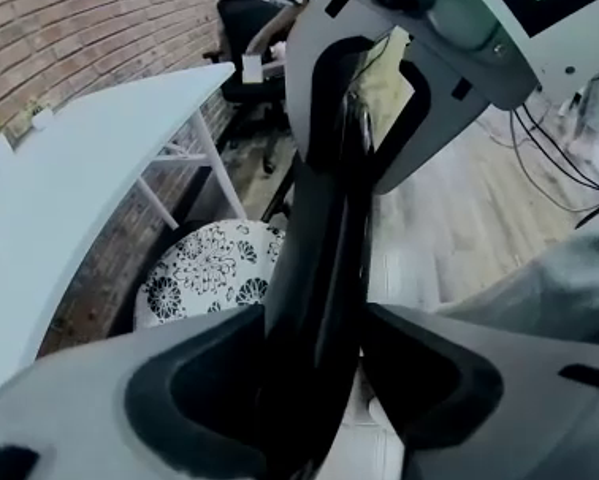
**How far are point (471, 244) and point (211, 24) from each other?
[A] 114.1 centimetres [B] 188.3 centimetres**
B

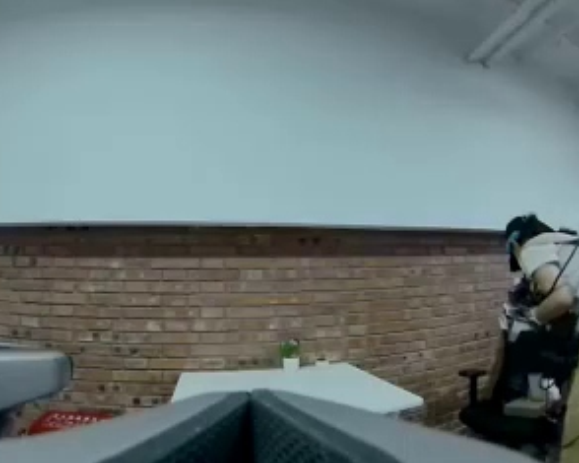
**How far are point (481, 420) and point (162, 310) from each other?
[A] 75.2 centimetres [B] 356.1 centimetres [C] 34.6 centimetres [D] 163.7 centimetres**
D

